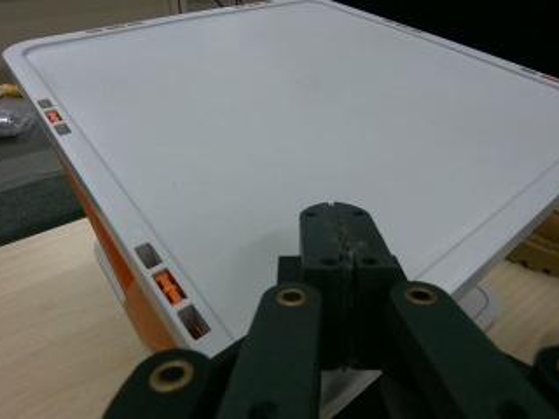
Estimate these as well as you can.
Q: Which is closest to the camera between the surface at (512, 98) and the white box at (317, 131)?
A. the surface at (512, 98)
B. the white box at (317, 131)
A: B
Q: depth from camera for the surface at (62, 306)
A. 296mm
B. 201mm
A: A
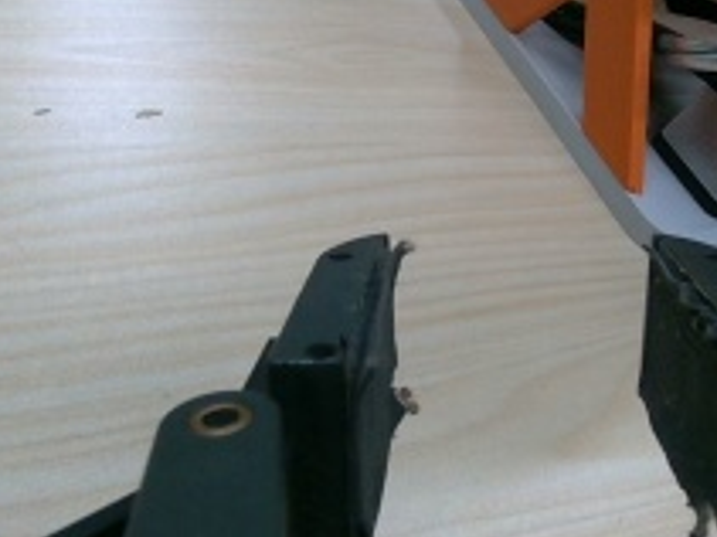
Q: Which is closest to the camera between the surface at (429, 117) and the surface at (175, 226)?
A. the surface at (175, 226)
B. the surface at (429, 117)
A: A
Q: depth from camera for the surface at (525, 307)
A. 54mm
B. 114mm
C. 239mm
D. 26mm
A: C
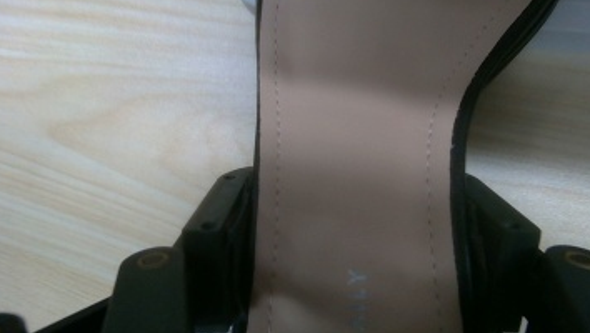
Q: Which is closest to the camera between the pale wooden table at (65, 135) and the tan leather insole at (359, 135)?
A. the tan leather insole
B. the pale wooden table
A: A
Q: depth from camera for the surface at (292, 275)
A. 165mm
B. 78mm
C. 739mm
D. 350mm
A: B
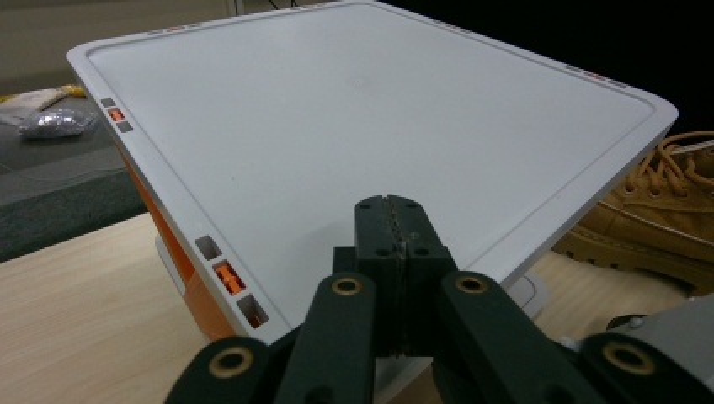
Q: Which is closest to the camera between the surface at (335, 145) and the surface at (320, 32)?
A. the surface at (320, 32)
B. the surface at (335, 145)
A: B
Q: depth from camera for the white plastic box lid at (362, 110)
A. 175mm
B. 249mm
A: A
